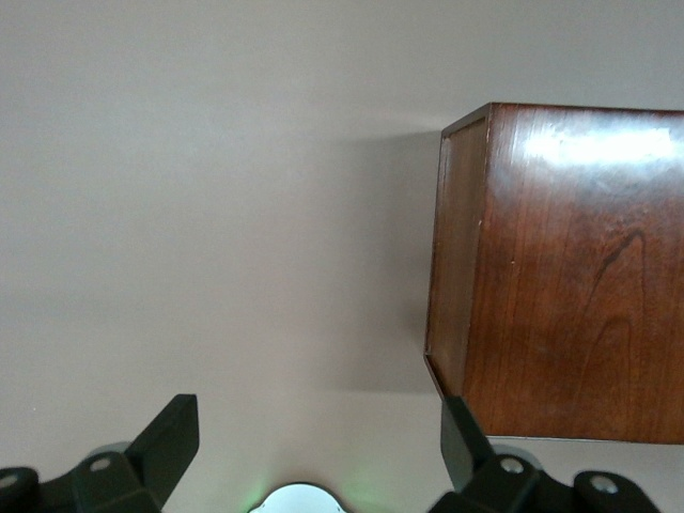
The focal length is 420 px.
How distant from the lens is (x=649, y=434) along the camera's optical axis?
1.445ft

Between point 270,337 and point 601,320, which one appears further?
point 270,337

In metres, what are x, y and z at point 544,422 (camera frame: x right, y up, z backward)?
(0.213, -0.173, -0.440)

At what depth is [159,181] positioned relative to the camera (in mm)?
610

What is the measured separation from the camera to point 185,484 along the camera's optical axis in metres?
0.700

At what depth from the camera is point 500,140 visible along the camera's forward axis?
390 millimetres

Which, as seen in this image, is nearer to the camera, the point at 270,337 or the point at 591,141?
the point at 591,141

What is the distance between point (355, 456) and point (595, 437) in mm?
377

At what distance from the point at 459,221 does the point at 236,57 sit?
1.265 feet

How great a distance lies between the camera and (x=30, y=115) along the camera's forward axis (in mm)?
595

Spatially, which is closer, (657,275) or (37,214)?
(657,275)

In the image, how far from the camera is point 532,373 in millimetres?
431

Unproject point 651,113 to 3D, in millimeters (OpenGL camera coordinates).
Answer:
(287, 138, -385)

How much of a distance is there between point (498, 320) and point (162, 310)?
0.495 metres

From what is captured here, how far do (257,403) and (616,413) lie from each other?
496mm

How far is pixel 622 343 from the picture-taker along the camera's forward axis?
0.424 metres

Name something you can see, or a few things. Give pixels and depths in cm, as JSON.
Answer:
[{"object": "box", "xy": [566, 278], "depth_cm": 41.2}]

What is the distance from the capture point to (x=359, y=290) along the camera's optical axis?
25.02 inches
